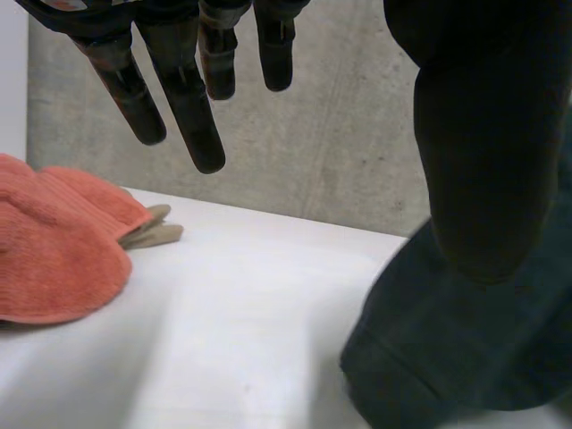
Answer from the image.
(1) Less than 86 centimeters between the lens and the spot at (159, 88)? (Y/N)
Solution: Y
